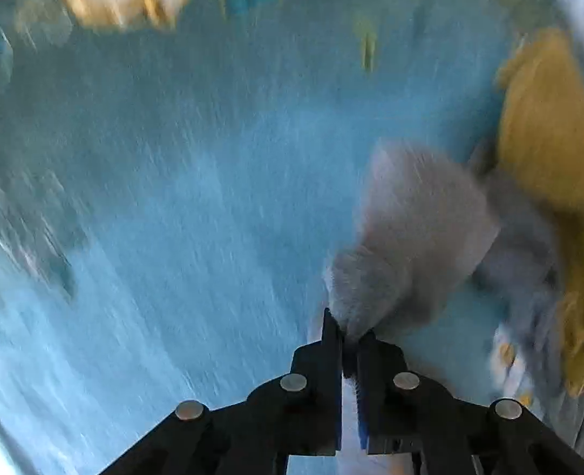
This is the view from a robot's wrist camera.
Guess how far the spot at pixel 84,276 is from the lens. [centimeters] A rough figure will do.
19

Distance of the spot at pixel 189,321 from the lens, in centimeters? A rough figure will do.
20

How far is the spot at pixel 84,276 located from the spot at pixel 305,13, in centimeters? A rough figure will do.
24

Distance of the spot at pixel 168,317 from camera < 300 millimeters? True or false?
True.

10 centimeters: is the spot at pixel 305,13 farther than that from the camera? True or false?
True.

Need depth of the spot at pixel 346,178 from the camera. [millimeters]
213

